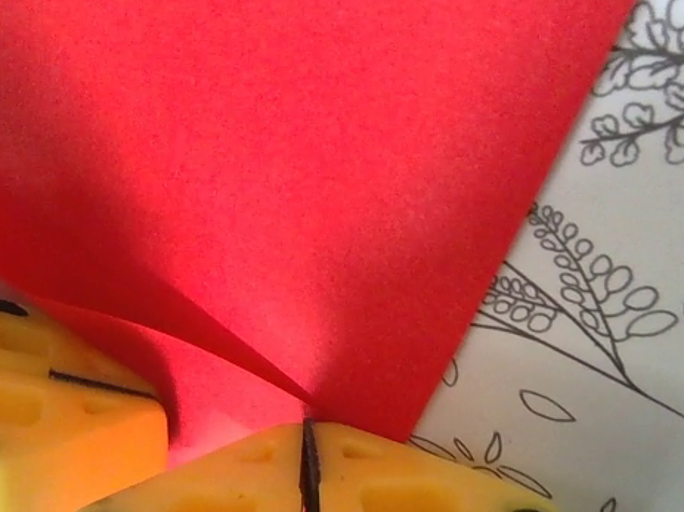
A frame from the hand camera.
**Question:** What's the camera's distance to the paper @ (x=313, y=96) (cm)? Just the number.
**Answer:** 7.4

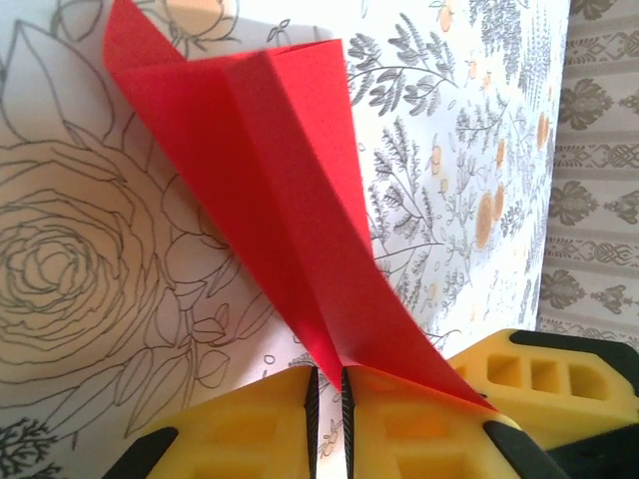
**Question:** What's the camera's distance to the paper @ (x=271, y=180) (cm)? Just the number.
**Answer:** 7.2

